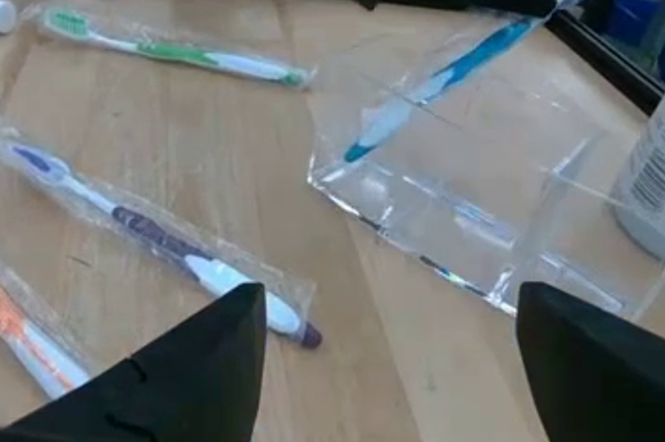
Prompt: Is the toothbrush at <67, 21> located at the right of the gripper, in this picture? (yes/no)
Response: no

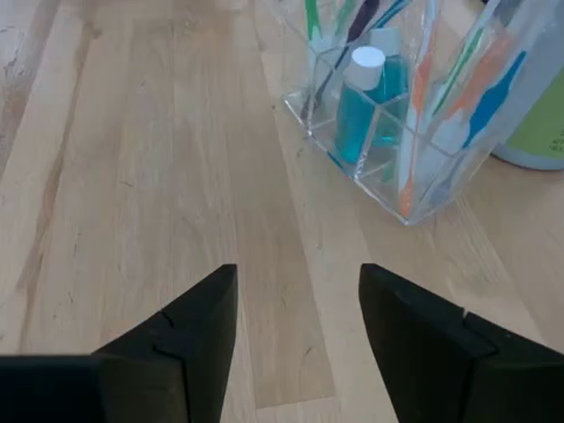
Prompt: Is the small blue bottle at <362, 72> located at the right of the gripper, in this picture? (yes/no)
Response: yes

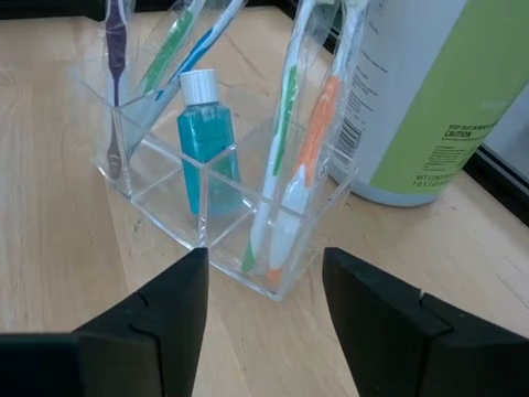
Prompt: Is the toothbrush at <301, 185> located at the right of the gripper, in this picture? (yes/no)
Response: yes

